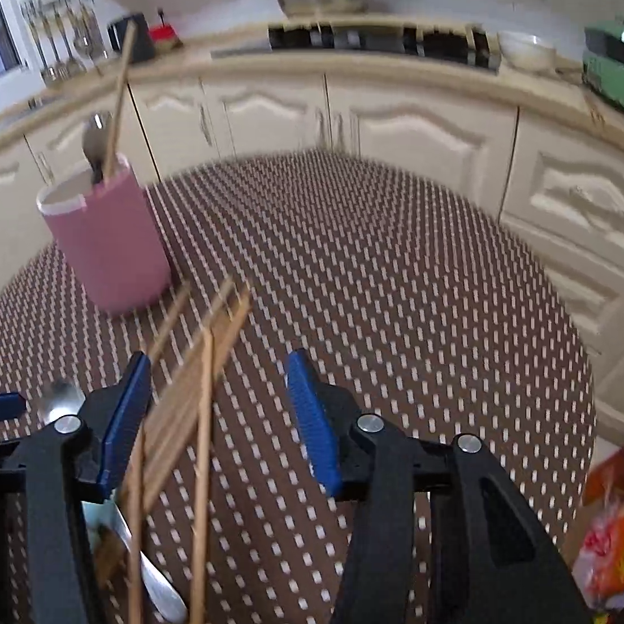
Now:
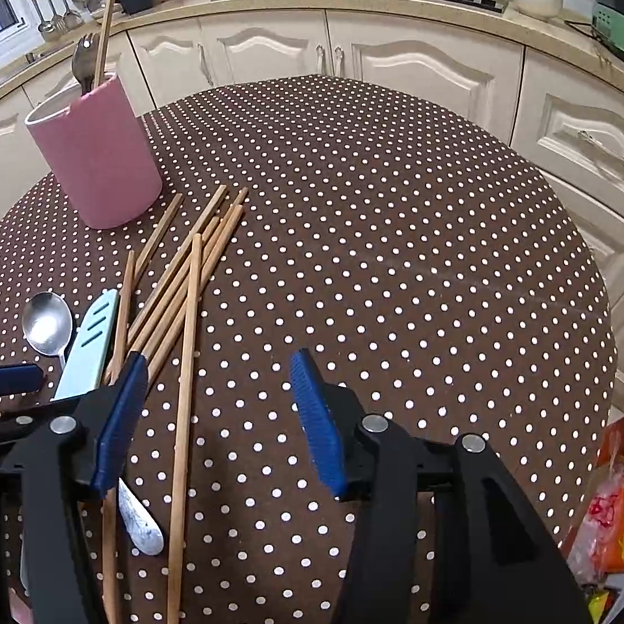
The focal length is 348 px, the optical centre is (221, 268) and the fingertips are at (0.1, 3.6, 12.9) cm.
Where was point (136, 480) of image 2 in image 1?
[159, 558]
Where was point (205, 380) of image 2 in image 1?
[220, 472]
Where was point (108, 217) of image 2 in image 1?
[117, 301]
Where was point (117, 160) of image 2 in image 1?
[130, 252]
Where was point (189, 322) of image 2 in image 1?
[203, 417]
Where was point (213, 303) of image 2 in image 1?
[225, 402]
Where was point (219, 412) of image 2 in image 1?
[235, 503]
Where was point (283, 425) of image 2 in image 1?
[293, 513]
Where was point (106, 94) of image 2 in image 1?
[121, 189]
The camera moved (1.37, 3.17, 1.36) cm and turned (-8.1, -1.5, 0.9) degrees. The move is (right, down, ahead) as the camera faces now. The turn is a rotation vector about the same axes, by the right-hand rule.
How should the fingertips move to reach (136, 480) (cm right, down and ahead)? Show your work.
Match in image 1: (159, 558)
Lens distortion: too large to triangulate
Depth by eye ~ 14.5 cm
Right of the camera ~ -4.2 cm
Down from the camera ~ 10.5 cm
From the fingertips = (right, down, depth) - fingertips = (-4.2, 10.5, 14.5) - (0.1, 3.6, 12.9) = (-4.3, 6.9, 1.6) cm
Between the fingers? no
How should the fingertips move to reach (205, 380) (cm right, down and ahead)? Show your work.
Match in image 1: (220, 472)
Lens distortion: too large to triangulate
Depth by eye ~ 17.4 cm
Right of the camera ~ -0.8 cm
Down from the camera ~ 5.8 cm
From the fingertips = (right, down, depth) - fingertips = (-0.8, 5.8, 17.4) - (0.1, 3.6, 12.9) = (-0.9, 2.2, 4.5) cm
Between the fingers? no
